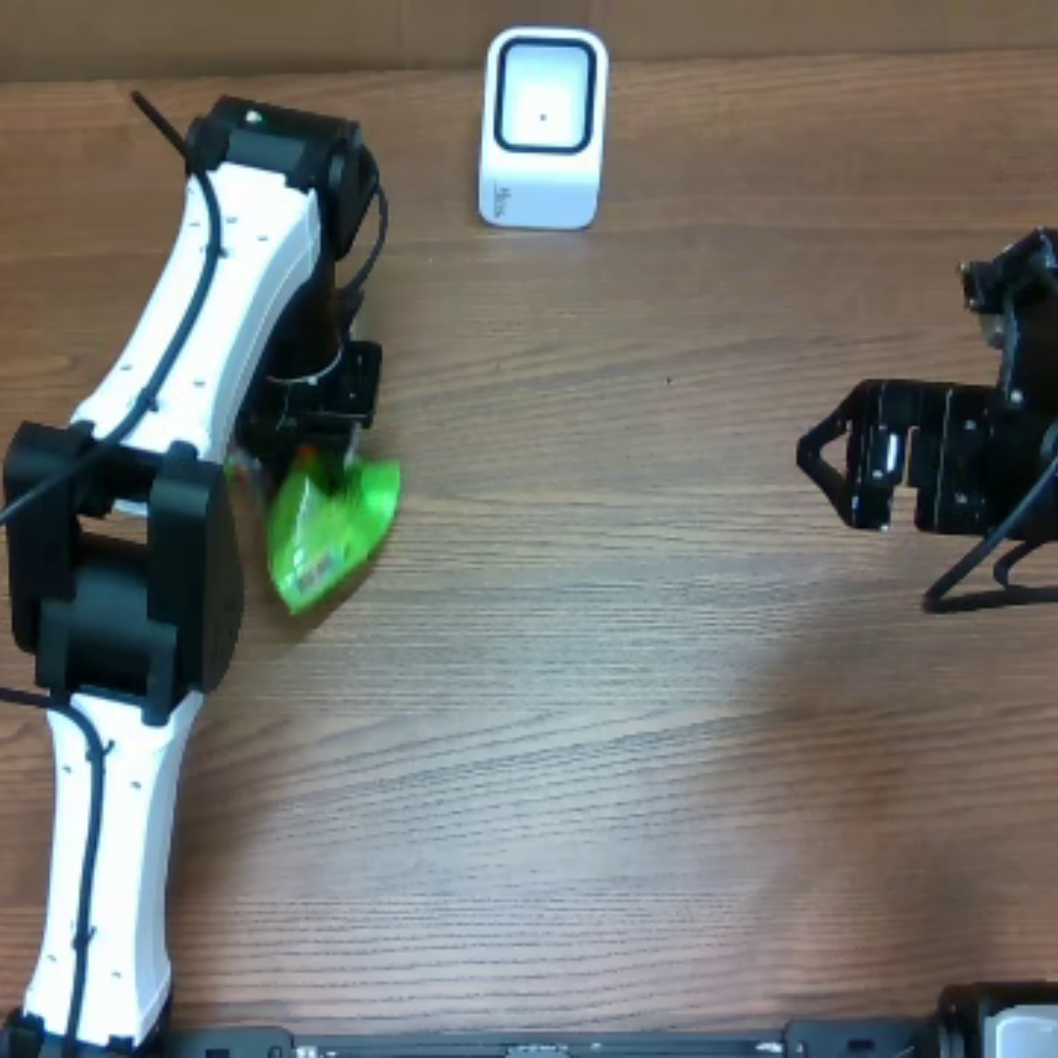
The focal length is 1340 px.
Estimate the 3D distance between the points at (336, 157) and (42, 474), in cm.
23.8
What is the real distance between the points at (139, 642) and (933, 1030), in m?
0.460
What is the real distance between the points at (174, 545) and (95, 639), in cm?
6.9
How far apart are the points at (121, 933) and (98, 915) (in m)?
0.015
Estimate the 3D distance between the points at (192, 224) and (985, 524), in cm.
39.0
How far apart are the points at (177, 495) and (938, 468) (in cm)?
32.6
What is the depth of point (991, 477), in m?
0.582
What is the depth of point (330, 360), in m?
0.797
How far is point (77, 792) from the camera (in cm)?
63.1
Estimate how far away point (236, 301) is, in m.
0.618
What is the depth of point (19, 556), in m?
0.585
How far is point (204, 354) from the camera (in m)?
0.599
